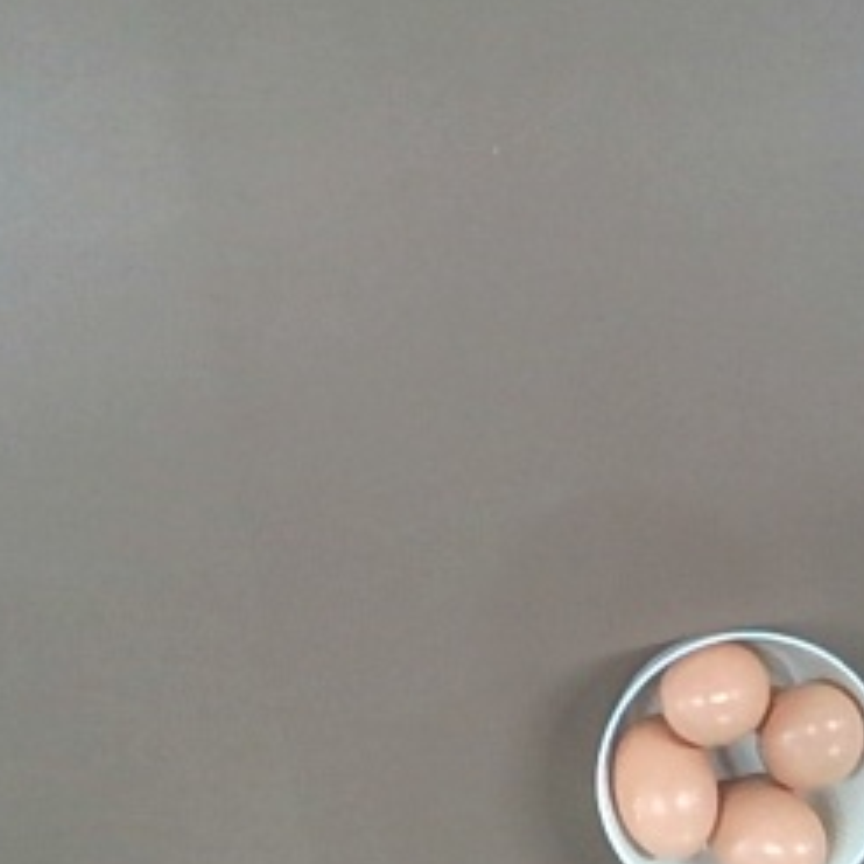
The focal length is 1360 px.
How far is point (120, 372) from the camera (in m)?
0.560
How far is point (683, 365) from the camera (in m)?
0.565
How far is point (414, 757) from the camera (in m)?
0.579
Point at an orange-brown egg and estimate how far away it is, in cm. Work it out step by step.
Location: (820, 729)
Edges: (815, 683), (815, 785)
Size in pixels = 785 − 683 = 102 px
True size ≈ 4.0 cm
Distance from the camera = focal length × true size ÷ size in pixels = 1360 × 4.0 ÷ 102 = 53.3 cm
